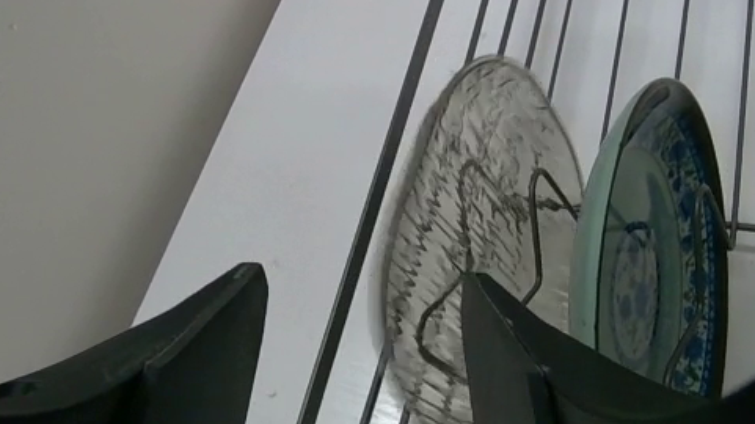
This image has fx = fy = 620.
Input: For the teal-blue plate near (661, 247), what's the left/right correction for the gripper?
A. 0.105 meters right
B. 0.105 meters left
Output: A
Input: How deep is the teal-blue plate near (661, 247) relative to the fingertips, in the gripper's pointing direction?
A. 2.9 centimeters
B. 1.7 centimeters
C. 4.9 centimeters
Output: C
